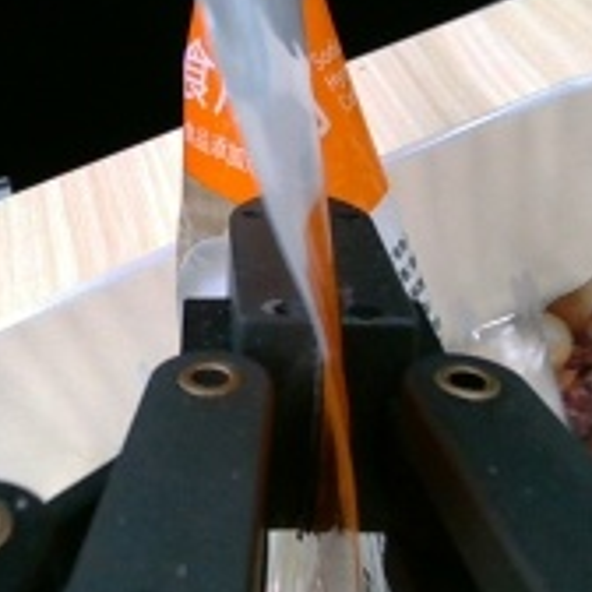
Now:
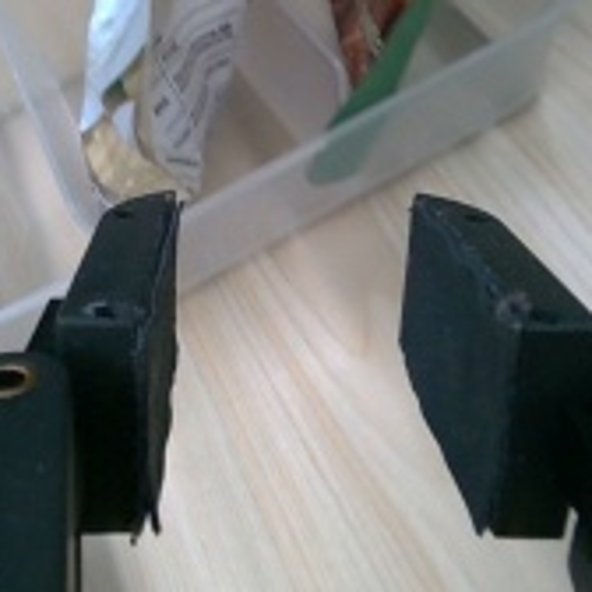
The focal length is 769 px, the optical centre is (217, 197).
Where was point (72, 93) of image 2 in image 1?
hidden
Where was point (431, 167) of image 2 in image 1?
out of view
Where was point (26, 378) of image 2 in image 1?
on the gripper
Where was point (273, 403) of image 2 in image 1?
out of view
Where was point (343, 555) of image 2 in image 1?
out of view
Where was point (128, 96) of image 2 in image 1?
out of view
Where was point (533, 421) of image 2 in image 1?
on the gripper
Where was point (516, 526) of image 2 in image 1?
on the gripper
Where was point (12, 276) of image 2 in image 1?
out of view
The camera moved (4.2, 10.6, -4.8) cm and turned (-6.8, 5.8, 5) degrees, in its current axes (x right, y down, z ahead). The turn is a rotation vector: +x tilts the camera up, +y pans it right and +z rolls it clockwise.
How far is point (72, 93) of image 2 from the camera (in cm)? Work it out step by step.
Match in image 1: hidden, so can't triangulate
Depth by eye ≈ 32.8 cm
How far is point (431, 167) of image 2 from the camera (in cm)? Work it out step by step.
Match in image 1: out of view, so can't triangulate
Depth by eye ≈ 26.6 cm
